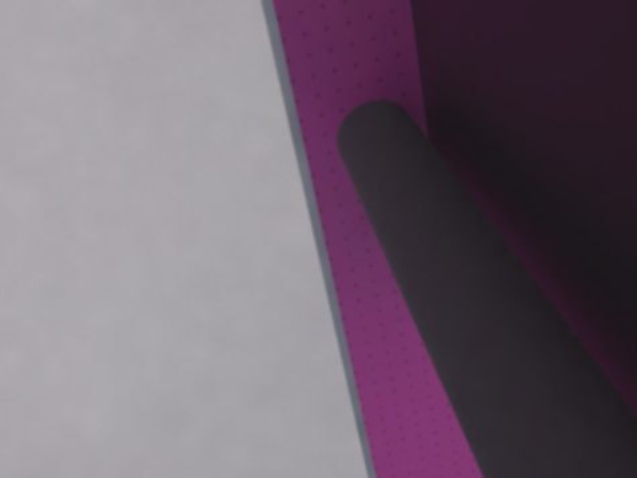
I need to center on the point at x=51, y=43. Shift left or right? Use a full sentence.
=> The side of the gripper that the point at x=51, y=43 is on is the left.
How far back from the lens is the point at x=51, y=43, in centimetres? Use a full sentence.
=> From the look of it, the point at x=51, y=43 is 12.8 cm from the camera.
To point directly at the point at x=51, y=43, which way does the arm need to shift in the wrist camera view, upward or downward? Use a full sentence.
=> Judging by the wrist camera, the tool tip reaches alignment with the point at x=51, y=43 by moving up.
